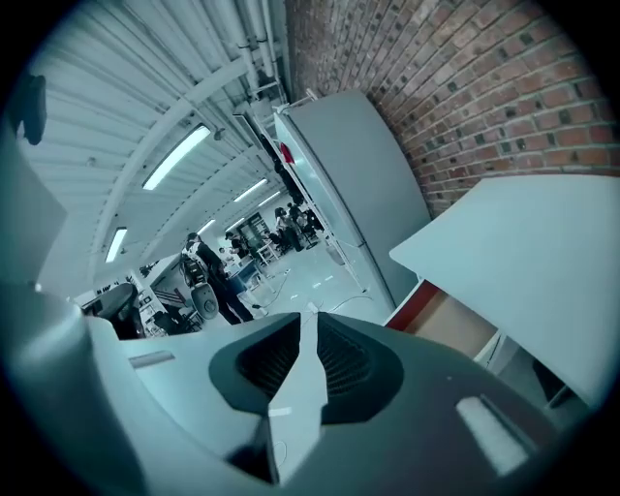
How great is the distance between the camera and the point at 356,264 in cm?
106.5

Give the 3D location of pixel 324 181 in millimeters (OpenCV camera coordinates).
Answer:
(70, -301, 685)

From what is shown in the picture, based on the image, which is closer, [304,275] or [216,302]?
[216,302]

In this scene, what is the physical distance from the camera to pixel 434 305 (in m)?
0.394

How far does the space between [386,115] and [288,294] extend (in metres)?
2.498

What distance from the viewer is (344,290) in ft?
5.365

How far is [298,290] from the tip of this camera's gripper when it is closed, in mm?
2310

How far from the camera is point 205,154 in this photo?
6.894 feet

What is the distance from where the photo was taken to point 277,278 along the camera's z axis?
11.357ft

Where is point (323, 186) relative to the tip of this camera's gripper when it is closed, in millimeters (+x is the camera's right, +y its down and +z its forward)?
(73, -331, 587)

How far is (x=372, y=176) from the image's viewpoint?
706 millimetres

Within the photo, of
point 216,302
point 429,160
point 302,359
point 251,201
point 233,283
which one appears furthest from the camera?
point 251,201

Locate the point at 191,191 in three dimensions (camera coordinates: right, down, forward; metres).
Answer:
(-2.738, -1.190, 2.734)

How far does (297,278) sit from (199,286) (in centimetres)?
170.5

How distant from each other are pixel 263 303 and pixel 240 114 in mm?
3090

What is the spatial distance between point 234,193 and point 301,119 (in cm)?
414.4

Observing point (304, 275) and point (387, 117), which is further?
point (304, 275)

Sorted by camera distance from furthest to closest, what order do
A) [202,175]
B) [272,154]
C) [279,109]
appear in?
[202,175]
[272,154]
[279,109]

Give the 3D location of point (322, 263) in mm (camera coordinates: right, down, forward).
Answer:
(235, 404, 2742)

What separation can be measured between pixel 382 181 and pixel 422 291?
0.583 metres

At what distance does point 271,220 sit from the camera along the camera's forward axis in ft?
15.718

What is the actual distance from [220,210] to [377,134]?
4.816 meters

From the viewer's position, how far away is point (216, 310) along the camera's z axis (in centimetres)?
158.3

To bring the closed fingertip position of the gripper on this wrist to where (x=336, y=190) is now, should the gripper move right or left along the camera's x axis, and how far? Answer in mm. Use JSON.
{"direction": "right", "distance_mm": 142}

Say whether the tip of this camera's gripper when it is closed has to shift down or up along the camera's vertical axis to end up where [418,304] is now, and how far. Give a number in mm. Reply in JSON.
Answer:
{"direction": "down", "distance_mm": 167}

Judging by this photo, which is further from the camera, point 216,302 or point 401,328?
point 216,302

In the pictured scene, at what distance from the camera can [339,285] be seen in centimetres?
178.9
